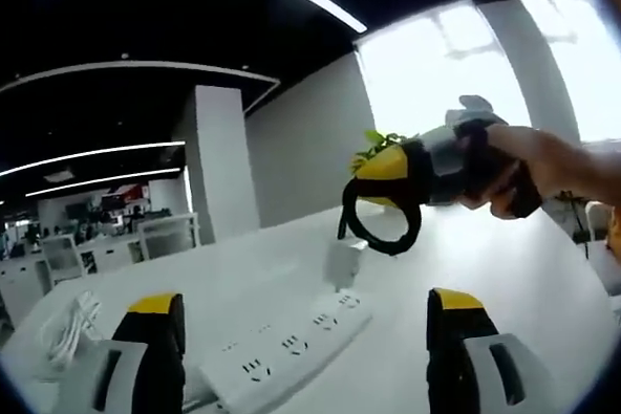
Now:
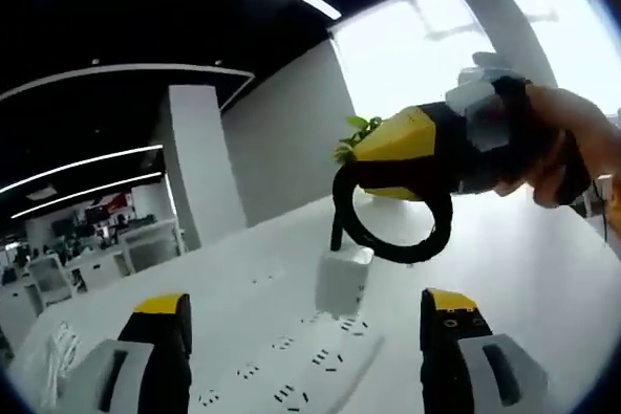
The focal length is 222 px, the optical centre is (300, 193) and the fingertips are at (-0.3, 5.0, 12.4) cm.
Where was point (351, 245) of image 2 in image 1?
[351, 236]
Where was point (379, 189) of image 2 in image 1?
[371, 197]
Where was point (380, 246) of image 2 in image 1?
[371, 240]
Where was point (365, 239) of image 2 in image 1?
[362, 233]
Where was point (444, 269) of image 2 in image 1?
[431, 264]
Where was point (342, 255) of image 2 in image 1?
[345, 242]
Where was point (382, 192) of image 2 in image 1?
[373, 200]
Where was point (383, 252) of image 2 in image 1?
[373, 244]
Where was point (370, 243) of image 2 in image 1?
[365, 237]
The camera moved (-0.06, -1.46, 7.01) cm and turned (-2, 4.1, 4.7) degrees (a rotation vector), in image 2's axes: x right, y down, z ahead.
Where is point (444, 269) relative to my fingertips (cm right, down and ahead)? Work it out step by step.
In image 1: (431, 264)
Lens distortion: too large to triangulate
Depth ~ 24.9 cm
Right of the camera ~ 20.0 cm
Down from the camera ~ 10.7 cm
Offset = (right, down, depth) - fingertips = (20.0, 10.7, 24.9) - (-0.3, 5.0, 12.4) = (20.3, 5.7, 12.5) cm
Between the fingers? no
